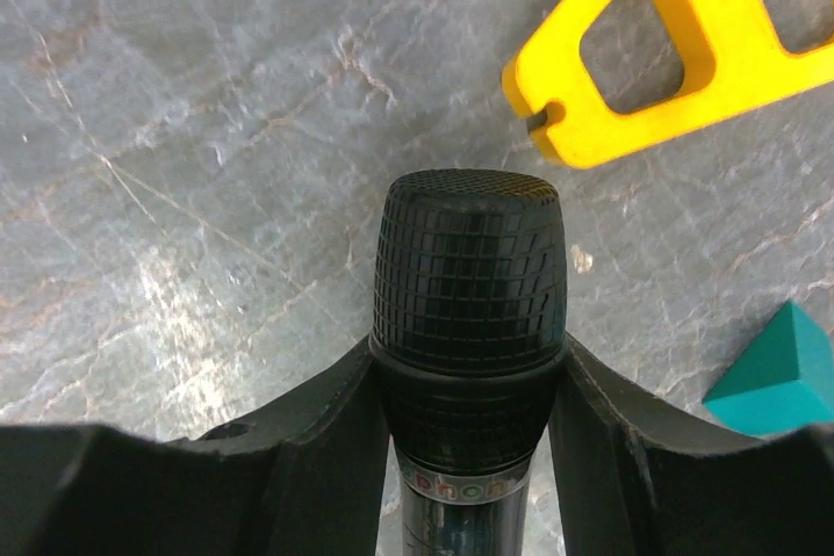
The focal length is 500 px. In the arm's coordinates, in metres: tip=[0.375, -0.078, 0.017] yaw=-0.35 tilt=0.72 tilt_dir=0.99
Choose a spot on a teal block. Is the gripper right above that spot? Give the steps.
Teal block: at (776, 392)
Going straight down, the gripper lands at: (469, 335)
Offset right in the image: about 0.100 m
Offset up in the image: about -0.022 m
Image right, in the arm's axes = (cos(yaw), sin(yaw)) = (cos(-0.35), sin(-0.35)) = (0.939, -0.343)
Image up, in the arm's axes = (-sin(yaw), cos(yaw)) = (0.343, 0.939)
Move = offset right * image right + offset up * image up = 0.100 * (0.939, -0.343) + (-0.022) * (0.343, 0.939) = (0.086, -0.055) m
Target = tip + move = (0.375, -0.078) + (0.086, -0.055) = (0.461, -0.133) m
Length of the move = sqrt(0.086^2 + (-0.055)^2) = 0.102 m
Lined up (within 0.02 m)? 0.102 >= 0.02, so no
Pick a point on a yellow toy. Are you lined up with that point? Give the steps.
Yellow toy: at (746, 73)
Going straight down, the gripper lands at: (469, 335)
Offset right in the image: about 0.077 m
Offset up in the image: about 0.075 m
Image right, in the arm's axes = (cos(yaw), sin(yaw)) = (cos(-0.35), sin(-0.35)) = (0.939, -0.343)
Image up, in the arm's axes = (-sin(yaw), cos(yaw)) = (0.343, 0.939)
Move = offset right * image right + offset up * image up = 0.077 * (0.939, -0.343) + 0.075 * (0.343, 0.939) = (0.098, 0.044) m
Target = tip + move = (0.375, -0.078) + (0.098, 0.044) = (0.473, -0.034) m
Length of the move = sqrt(0.098^2 + 0.044^2) = 0.107 m
Lined up (within 0.02 m)? 0.107 >= 0.02, so no
